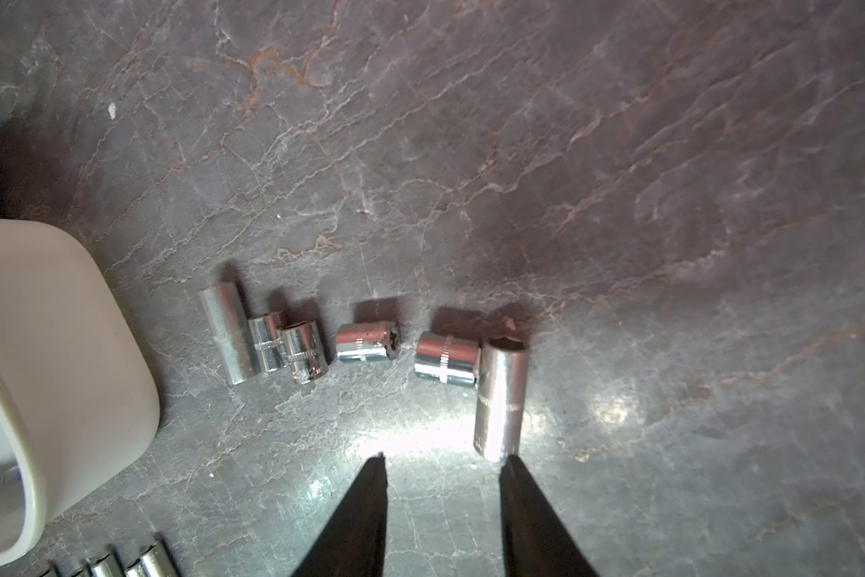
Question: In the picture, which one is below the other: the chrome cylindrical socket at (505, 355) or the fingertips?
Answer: the fingertips

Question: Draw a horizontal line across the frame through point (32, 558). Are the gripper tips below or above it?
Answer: above

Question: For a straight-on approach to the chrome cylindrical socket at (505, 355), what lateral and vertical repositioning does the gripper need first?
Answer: right by 1.0 in; up by 0.3 in

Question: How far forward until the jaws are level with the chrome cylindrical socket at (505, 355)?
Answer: 1.8 in

